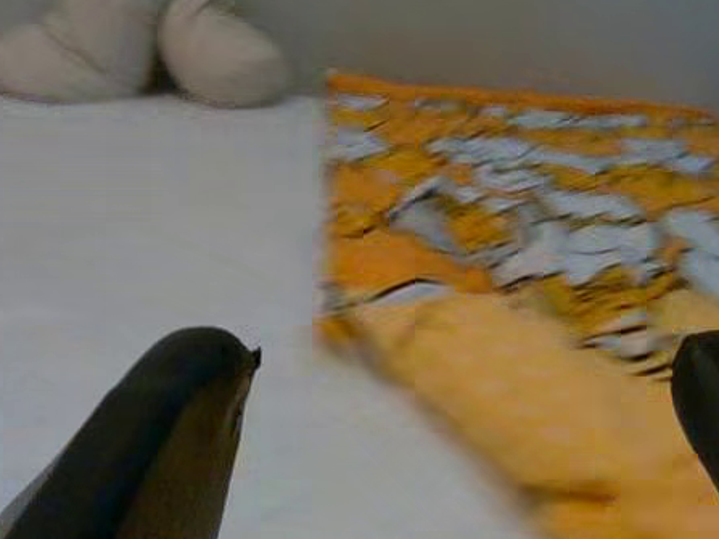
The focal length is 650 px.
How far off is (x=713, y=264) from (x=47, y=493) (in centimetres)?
64.0

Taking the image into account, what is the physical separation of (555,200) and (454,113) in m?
0.415

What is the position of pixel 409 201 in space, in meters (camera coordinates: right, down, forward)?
(0.052, -0.068, 0.664)

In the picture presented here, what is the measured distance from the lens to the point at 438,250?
572mm

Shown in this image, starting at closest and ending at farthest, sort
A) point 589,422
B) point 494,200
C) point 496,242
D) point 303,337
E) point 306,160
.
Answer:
1. point 589,422
2. point 303,337
3. point 496,242
4. point 494,200
5. point 306,160

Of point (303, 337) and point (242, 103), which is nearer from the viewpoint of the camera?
point (303, 337)

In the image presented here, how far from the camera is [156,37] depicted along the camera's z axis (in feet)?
3.642

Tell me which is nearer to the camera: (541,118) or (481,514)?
(481,514)

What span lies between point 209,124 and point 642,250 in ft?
2.117

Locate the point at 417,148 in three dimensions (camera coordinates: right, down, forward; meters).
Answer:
(0.080, -0.163, 0.893)

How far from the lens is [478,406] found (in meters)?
0.364

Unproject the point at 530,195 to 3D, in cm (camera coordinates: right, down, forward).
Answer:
(19.7, -8.5, 74.3)

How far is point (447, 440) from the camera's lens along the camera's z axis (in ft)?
1.235

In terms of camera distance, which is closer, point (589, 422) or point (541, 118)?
point (589, 422)

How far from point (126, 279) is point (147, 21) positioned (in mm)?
687

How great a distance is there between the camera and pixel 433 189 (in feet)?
2.290

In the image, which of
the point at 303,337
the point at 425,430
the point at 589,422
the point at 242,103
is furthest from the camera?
the point at 242,103

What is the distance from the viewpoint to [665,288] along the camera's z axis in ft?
1.773

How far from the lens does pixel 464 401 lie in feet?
1.219

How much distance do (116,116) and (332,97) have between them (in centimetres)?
35.1

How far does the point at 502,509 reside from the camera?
33.2cm

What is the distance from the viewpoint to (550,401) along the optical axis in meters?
0.347
